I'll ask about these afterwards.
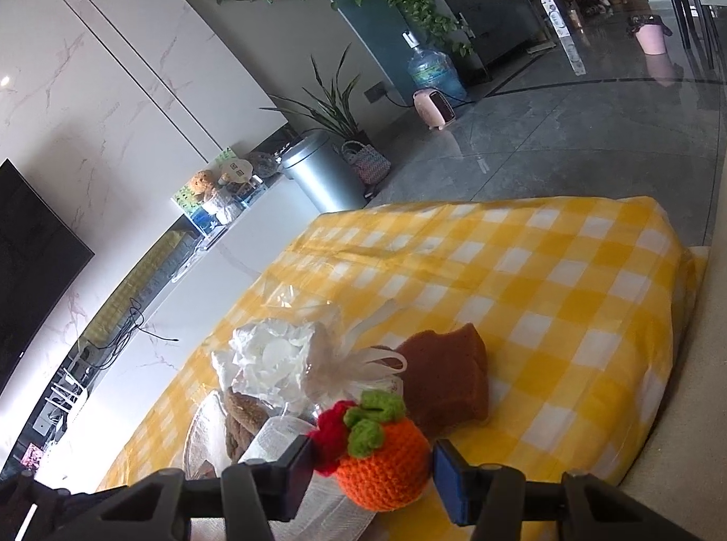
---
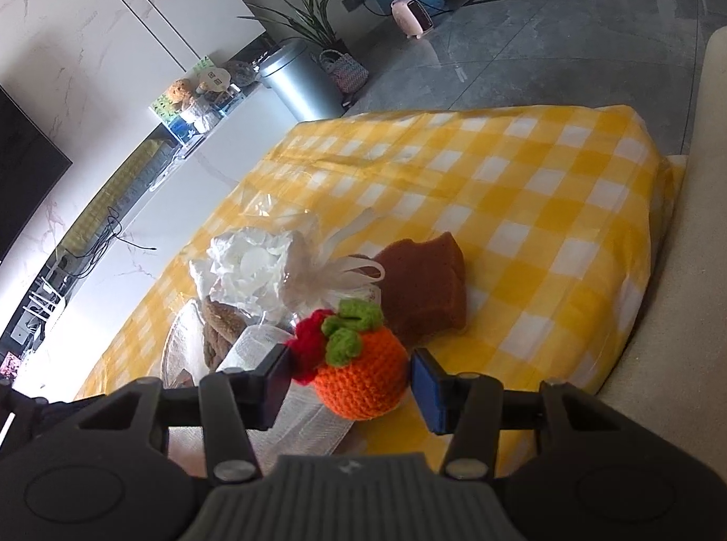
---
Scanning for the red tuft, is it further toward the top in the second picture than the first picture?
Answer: yes
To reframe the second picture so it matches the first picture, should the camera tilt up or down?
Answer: up
